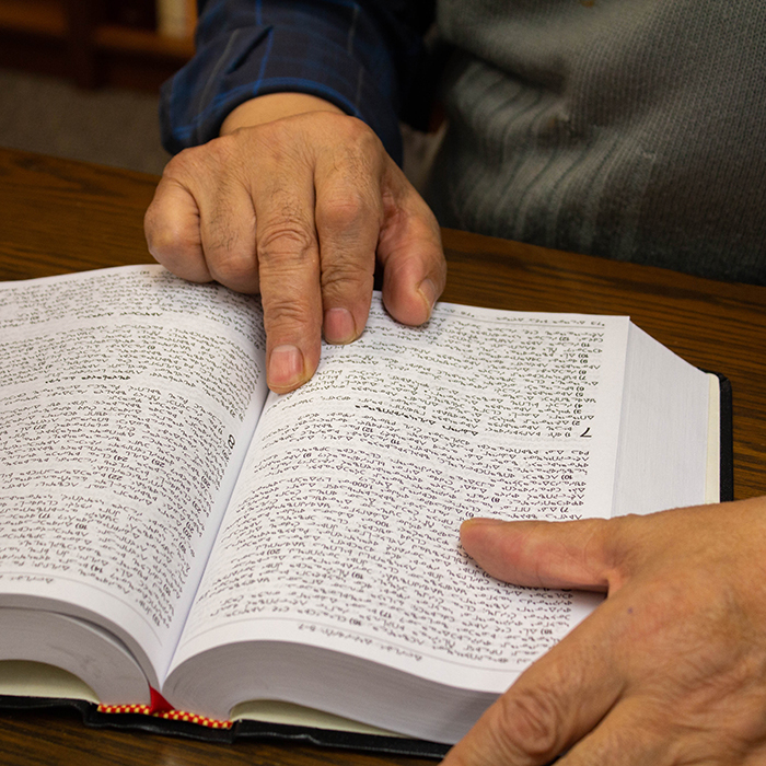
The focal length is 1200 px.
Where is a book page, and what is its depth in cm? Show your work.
Location: (411, 492)
Edges: (169, 689), (625, 325)
Size in pixels = √((625 - 169)² + (689 - 325)²) = 583 px
True size ≈ 19.0 cm
Depth = focal length · true size / size in pixels = 1200 · 19.0 / 583 = 39.1 cm
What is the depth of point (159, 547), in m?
0.374
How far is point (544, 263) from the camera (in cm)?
51.4
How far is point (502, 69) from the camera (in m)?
0.563
